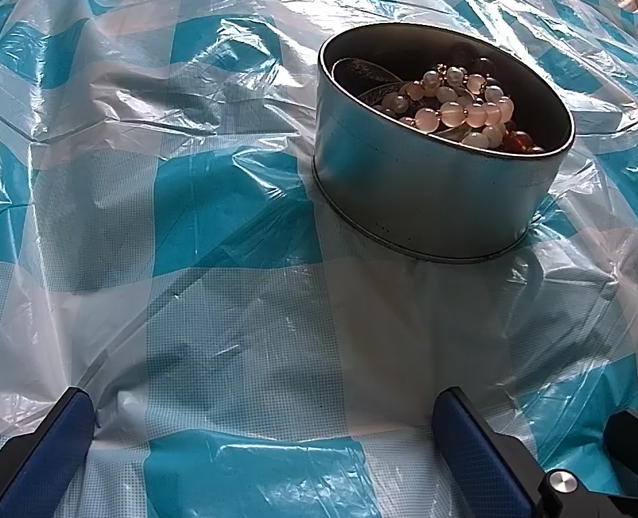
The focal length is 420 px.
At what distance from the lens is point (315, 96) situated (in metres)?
0.182

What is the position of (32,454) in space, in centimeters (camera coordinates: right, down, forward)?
(-5.9, 4.1, 6.5)

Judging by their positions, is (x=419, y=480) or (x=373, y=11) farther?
(x=373, y=11)

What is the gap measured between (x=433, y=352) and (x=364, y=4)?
0.280 metres

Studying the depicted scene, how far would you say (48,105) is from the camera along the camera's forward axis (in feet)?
0.486

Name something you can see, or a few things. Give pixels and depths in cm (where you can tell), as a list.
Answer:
- blue-and-white checked plastic sheet [237, 309]: 12.2 cm
- round metal tin [434, 188]: 12.2 cm
- pale pink bead strand [464, 104]

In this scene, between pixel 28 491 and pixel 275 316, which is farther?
pixel 275 316

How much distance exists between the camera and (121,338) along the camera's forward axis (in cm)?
10.8

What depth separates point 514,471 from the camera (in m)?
0.072

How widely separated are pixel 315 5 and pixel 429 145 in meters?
0.207

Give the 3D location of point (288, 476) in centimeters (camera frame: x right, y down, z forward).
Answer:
(-0.6, 5.0, 8.7)

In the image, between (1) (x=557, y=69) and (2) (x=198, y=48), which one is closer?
(2) (x=198, y=48)

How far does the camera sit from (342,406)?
0.348 ft

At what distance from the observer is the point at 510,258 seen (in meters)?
0.142

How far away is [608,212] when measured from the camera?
0.160 meters

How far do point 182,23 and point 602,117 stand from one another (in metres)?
0.256

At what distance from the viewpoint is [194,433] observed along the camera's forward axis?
3.64 inches

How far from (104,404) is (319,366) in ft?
0.199
